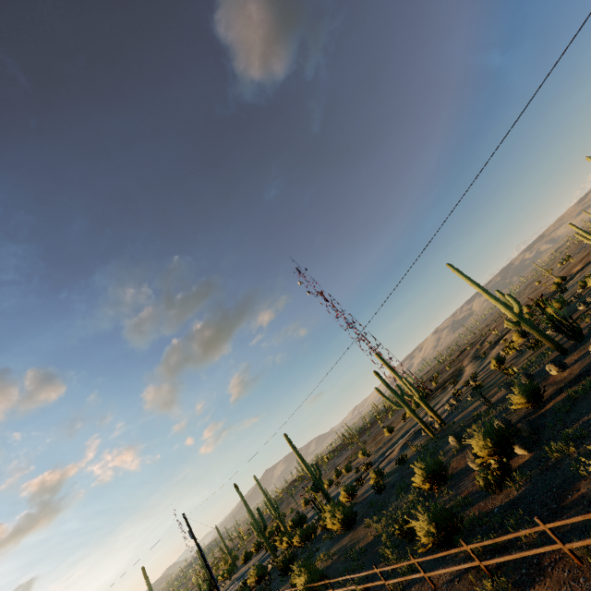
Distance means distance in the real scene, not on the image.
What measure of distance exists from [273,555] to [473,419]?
25.1 metres

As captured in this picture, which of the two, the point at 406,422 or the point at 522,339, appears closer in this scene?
the point at 522,339

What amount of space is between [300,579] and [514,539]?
13.7 m

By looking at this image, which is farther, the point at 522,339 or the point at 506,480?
the point at 522,339

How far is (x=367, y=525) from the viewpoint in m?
20.4

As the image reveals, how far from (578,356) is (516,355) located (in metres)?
18.7

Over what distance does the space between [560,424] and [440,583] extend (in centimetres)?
844

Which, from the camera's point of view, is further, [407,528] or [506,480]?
[407,528]

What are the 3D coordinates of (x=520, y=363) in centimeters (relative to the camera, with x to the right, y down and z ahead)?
(2307, 696, 3031)

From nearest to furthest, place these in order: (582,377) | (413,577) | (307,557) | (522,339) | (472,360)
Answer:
1. (413,577)
2. (582,377)
3. (307,557)
4. (522,339)
5. (472,360)

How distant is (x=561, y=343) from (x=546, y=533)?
23570 mm

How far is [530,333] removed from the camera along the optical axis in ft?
143

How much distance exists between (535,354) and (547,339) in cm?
892

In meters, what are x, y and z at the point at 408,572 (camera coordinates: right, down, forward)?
(4.33, 10.59, 11.31)

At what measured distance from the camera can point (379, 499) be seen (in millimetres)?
24812

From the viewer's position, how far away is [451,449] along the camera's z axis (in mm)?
22281

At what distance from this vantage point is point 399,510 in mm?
18531

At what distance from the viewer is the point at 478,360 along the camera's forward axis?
2645 inches

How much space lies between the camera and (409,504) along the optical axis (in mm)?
18125

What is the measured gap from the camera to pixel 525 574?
739 centimetres

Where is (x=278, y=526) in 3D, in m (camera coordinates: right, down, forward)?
(-3.69, 50.00, 63.88)

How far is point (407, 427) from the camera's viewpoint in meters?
55.8

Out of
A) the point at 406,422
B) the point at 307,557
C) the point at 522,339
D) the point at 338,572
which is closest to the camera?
the point at 338,572
